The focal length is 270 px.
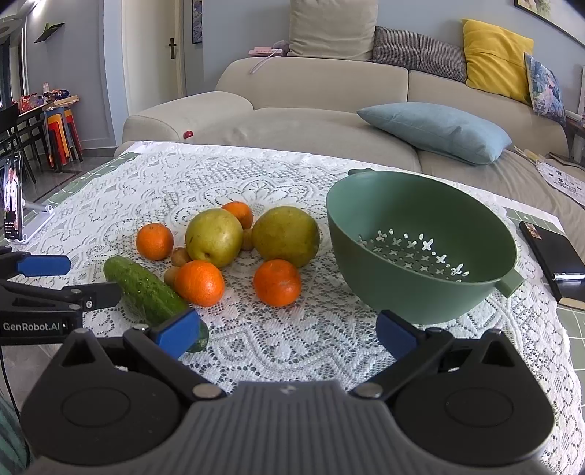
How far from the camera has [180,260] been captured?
277 mm

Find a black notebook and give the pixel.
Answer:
(553, 252)

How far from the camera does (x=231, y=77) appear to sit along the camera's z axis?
4.156 ft

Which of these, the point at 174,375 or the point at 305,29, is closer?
the point at 174,375

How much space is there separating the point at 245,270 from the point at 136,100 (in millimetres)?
2669

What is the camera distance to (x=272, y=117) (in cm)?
91.5

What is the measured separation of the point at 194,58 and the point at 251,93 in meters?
1.831

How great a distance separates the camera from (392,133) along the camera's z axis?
760 mm

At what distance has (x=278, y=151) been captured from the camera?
62.3 centimetres

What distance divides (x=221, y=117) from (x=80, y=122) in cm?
212.3

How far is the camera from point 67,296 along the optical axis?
11.9cm

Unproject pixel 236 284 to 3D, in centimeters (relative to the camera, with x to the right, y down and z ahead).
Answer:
(-5.8, 4.7, 27.4)

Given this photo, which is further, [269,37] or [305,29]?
[269,37]

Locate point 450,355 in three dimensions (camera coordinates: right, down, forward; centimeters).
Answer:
(5.2, 3.9, 7.4)

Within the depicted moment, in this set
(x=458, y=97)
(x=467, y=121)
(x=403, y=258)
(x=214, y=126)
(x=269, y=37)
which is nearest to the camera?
(x=403, y=258)

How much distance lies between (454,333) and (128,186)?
58.0 centimetres

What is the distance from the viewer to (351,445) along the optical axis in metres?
0.038

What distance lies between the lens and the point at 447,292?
0.546 feet

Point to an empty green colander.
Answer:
[421,241]
